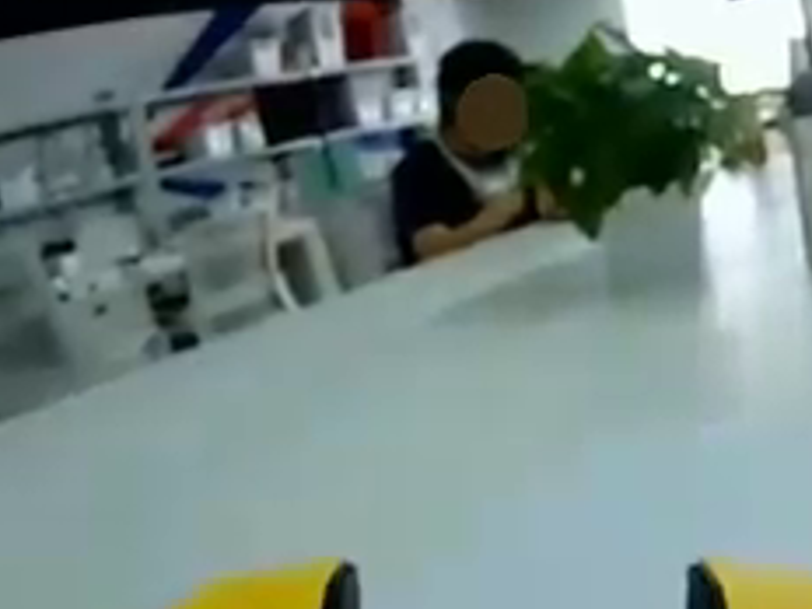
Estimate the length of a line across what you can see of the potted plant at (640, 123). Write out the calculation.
Real size ≈ 25.4 cm
Opposite edges: (581, 226), (681, 54)
Apparent size = √((681 - 581)² + (226 - 54)²) = 199 px
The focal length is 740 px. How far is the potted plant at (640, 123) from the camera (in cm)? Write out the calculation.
Distance from the camera = focal length · real size / apparent size = 740 · 25.4 / 199 = 94.5 cm
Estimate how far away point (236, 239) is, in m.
2.970
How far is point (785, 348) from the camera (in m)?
0.631
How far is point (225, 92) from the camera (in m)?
5.287
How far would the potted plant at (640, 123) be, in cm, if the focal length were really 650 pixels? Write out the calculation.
Distance from the camera = focal length · real size / apparent size = 650 · 25.4 / 199 = 83.0 cm
